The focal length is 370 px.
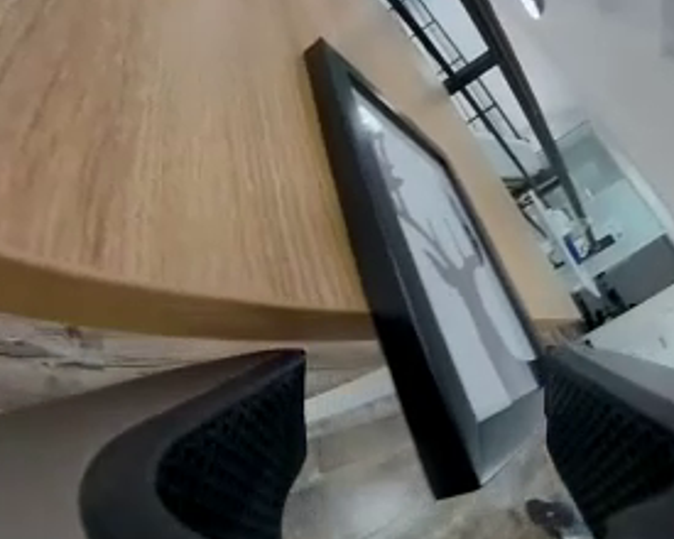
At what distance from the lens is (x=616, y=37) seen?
4.028 metres

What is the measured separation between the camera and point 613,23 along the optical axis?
3961mm

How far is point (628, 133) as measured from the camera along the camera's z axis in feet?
14.459

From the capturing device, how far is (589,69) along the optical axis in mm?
4590

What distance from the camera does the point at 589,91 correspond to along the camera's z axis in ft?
15.441

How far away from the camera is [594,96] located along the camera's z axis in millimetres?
4672

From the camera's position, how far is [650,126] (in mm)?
4100
